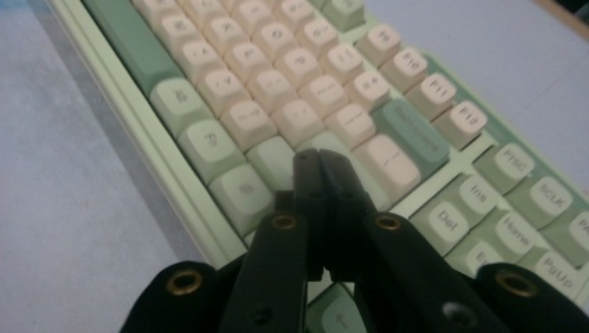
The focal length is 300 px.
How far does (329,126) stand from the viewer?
130mm

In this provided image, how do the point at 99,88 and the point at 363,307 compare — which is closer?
the point at 363,307

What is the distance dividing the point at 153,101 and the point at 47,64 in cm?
7.0

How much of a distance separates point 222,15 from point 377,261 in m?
0.133

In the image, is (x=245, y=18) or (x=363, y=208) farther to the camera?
(x=245, y=18)

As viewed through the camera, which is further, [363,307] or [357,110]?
[357,110]

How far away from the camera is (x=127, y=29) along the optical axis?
0.130m

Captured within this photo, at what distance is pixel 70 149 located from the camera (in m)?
0.127

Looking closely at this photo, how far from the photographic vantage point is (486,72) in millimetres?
227

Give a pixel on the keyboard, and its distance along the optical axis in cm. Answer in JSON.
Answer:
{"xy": [278, 104], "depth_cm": 12.7}

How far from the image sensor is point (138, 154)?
0.133 meters

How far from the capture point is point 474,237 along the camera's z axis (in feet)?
0.382

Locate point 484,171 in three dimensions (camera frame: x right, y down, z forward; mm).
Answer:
(84, 2, 132)

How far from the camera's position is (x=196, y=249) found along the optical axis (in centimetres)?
12.0

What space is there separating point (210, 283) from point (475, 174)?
12.4cm

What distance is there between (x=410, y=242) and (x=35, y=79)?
0.565 feet

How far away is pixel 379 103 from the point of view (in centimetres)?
13.7

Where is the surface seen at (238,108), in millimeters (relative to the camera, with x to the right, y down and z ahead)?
(-22, -23, 120)
